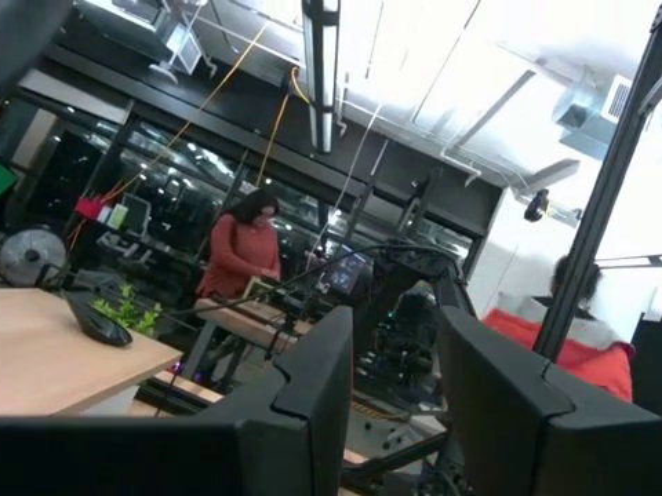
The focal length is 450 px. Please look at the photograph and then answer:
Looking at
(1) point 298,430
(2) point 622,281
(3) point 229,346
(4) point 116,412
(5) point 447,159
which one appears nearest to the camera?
(1) point 298,430

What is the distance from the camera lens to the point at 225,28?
4384 millimetres

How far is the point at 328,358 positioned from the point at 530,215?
186.01 inches

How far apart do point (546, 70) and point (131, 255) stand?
3693 mm

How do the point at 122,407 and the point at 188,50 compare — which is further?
the point at 188,50

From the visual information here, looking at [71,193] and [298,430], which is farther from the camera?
[71,193]

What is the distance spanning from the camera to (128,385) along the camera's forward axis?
41.4 cm

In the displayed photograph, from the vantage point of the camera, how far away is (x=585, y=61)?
108.64 inches

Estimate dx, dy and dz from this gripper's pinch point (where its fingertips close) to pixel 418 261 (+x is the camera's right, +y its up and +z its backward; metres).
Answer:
(0.115, 0.000, -0.556)

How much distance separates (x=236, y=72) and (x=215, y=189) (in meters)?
1.350

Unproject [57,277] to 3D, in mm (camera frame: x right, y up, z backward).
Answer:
(-2212, -242, -3729)

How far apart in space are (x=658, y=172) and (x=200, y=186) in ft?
13.378

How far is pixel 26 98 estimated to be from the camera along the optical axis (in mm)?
4910

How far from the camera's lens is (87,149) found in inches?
189.18

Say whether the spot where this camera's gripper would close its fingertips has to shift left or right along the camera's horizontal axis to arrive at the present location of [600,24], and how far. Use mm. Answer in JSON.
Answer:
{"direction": "right", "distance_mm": 1536}

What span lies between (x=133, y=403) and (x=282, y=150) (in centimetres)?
426.2

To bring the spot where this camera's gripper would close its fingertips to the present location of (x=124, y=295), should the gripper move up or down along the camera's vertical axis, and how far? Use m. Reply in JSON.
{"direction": "down", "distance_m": 0.046}

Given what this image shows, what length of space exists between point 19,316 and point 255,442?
50.4 cm

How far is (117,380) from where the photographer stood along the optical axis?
394mm

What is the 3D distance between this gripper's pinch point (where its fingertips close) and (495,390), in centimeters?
3.9

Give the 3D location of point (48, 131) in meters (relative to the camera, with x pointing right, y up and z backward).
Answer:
(-2.951, 1.221, -4.846)

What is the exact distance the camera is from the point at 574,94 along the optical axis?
2784mm

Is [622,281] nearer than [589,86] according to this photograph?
No

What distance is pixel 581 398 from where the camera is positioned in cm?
6.1

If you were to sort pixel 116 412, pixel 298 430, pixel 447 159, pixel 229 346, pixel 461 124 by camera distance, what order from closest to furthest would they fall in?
pixel 298 430 → pixel 116 412 → pixel 229 346 → pixel 461 124 → pixel 447 159

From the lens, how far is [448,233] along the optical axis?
4.632 metres

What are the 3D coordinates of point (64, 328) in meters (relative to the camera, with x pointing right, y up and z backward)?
(-0.267, -0.081, -0.461)
